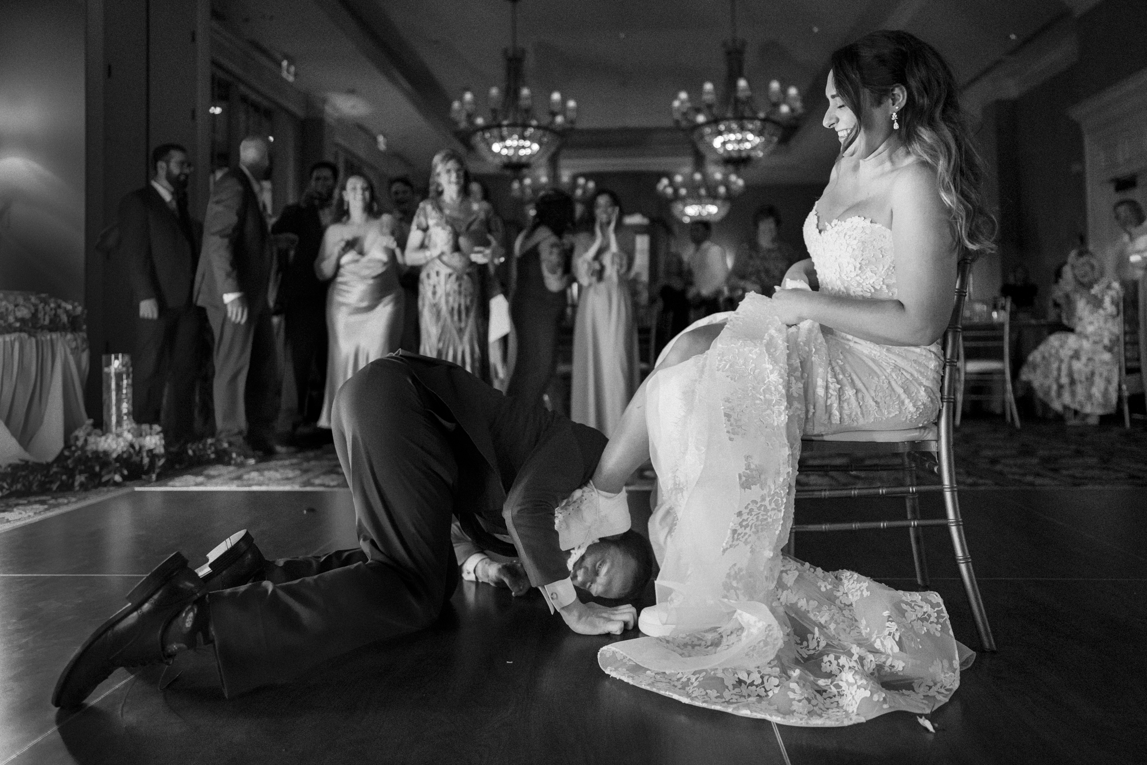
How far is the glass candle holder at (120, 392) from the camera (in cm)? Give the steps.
Edge pixels: (114, 353), (117, 431)
Actual span ≈ 37.2 cm
Apparent span = √((117 − 114)² + (431 − 353)²) = 78 px
Focal length ≈ 890 px
Depth = focal length × actual span / apparent span = 890 × 37.2 / 78 = 424.5 cm
